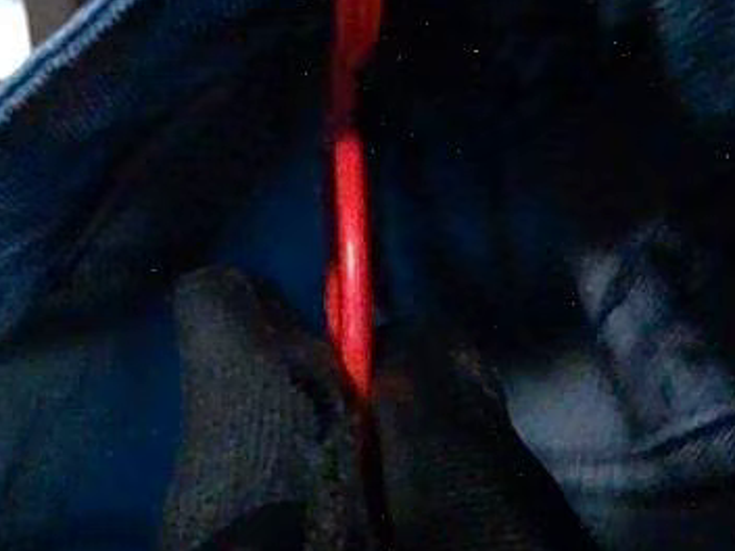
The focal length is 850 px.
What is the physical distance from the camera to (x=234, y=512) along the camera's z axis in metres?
0.062

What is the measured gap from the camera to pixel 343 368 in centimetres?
7.6

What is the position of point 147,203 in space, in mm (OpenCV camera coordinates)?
(-27, -9, 100)

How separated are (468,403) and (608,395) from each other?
6.2cm

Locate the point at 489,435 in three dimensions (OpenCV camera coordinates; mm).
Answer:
(10, 13, 69)

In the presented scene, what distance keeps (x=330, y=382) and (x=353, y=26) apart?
0.105 ft

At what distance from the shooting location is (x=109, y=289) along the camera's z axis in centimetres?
11.1

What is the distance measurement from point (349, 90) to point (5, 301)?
0.160ft

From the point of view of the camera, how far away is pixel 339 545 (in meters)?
0.061

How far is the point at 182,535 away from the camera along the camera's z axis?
61 mm

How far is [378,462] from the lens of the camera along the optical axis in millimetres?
69

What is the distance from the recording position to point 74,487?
134 millimetres

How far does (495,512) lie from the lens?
0.205 ft

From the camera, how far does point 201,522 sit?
6.2cm

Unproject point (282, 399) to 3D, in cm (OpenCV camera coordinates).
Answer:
(-0.7, 1.0, 7.0)
